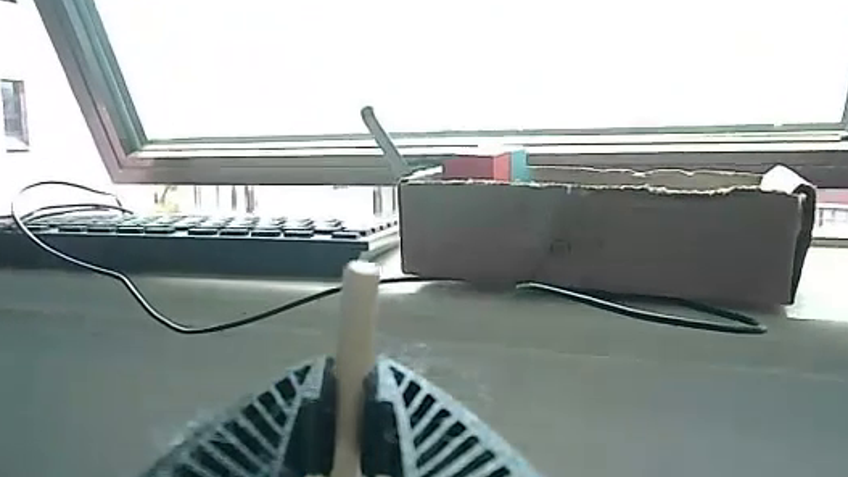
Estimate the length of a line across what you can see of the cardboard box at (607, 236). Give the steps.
True span ≈ 18.5 cm
Endpoints: (403, 236), (810, 236)
Apparent span = 810 - 403 = 407 px
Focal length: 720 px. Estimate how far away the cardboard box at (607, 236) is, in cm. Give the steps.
Distance = focal length * true span / apparent span = 720 * 18.5 / 407 = 32.7 cm
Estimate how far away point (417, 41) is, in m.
0.74
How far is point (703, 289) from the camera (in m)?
0.32
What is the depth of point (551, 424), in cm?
37.8
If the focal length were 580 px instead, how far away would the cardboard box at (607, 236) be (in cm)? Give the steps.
Distance = focal length * true span / apparent span = 580 * 18.5 / 407 = 26.4 cm
